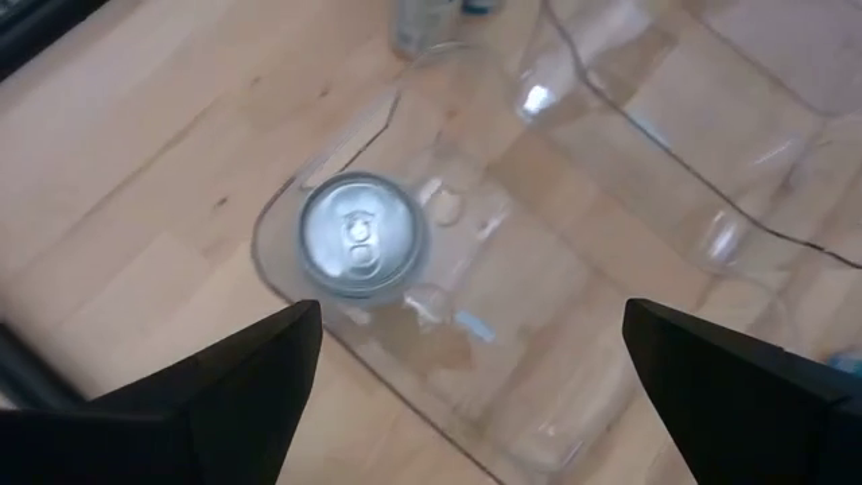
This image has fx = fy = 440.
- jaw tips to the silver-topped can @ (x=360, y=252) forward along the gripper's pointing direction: 3.4 in
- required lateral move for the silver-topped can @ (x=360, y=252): left
